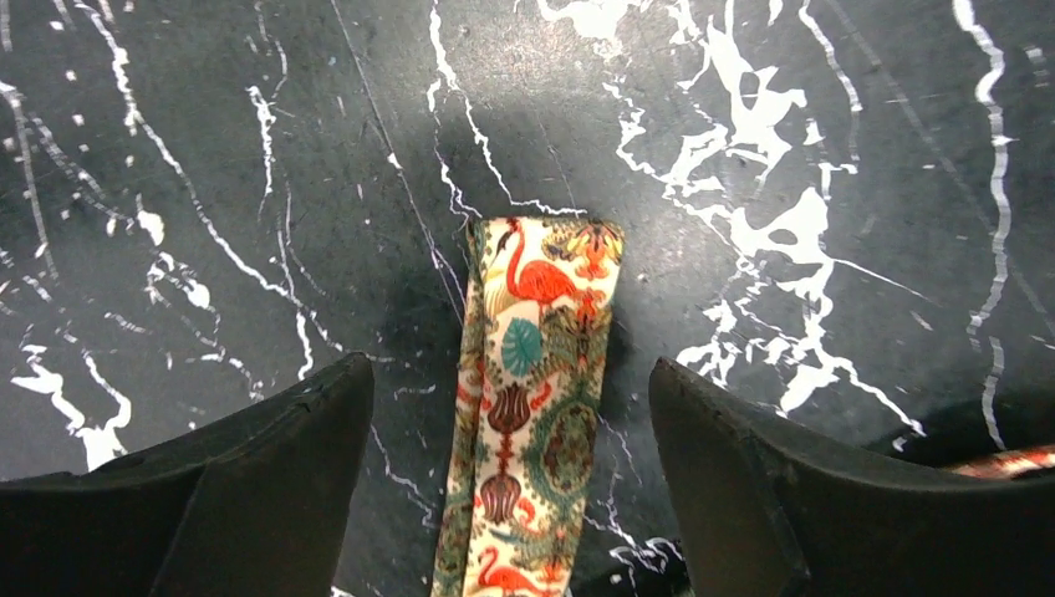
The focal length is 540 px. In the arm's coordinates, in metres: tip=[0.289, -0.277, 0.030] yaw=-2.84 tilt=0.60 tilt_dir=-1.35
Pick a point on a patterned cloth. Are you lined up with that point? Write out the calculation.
Patterned cloth: pixel (544, 268)
Where the gripper would land if lowered straight down: (509, 367)
Offset right in the picture ≈ 0.009 m
Offset up in the picture ≈ 0.029 m
Picture right, in the arm's axes = (cos(yaw), sin(yaw)) = (cos(-2.84), sin(-2.84)) = (-0.955, -0.297)
Picture up, in the arm's axes = (-sin(yaw), cos(yaw)) = (0.297, -0.955)
Move = offset right · picture right + offset up · picture up = 0.009 · (-0.955, -0.297) + 0.029 · (0.297, -0.955) = (0.000, -0.030) m
New position = tip + move = (0.289, -0.277) + (0.000, -0.030) = (0.289, -0.307) m
Distance to move = √(0.000² + (-0.030)²) = 0.030 m
Lined up (within 0.02 m)? 0.030 ≥ 0.02, so no
